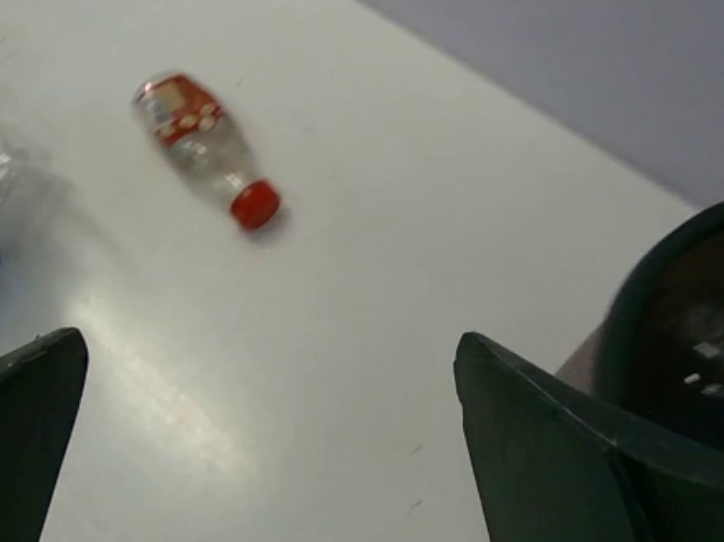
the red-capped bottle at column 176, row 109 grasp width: 5.5 cm
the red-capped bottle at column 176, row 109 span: 14.9 cm
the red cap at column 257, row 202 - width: 3.8 cm
